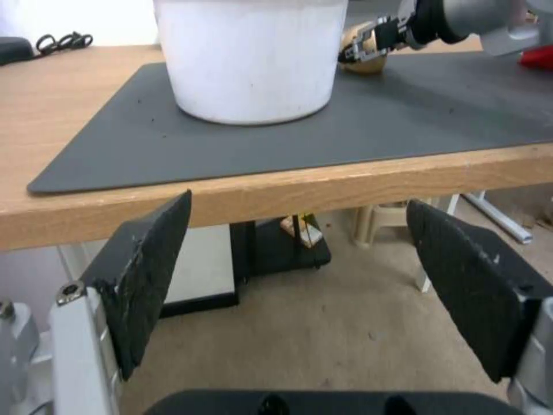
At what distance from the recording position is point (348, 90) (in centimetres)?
38.9

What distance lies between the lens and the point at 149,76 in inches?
17.77

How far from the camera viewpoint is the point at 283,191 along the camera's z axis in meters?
0.23

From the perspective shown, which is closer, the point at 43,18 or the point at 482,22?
the point at 482,22

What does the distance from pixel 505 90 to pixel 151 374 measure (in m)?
1.08

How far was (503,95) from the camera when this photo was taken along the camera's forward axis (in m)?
0.38

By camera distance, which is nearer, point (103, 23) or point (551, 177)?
point (551, 177)

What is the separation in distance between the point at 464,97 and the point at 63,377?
450 millimetres

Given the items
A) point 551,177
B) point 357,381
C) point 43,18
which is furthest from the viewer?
point 357,381

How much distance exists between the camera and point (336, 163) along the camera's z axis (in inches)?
9.38

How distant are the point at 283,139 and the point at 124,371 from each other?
0.21m

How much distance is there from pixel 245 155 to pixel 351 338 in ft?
3.05

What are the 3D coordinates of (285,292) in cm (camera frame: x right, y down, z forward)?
(4.4, 26.2, 118.7)

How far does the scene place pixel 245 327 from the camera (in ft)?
3.50

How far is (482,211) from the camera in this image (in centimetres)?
159.9

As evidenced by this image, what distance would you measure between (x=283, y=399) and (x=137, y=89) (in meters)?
0.42

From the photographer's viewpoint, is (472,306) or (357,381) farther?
(357,381)

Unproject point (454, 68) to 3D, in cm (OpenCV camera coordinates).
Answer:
(32.1, -18.9, 49.8)

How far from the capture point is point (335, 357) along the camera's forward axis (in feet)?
3.22

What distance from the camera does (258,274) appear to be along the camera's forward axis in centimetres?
122.1

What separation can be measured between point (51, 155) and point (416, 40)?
1.404 ft

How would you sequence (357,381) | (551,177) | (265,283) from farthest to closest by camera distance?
(265,283)
(357,381)
(551,177)

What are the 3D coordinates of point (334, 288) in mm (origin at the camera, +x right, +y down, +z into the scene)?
(254, 253, 1201)
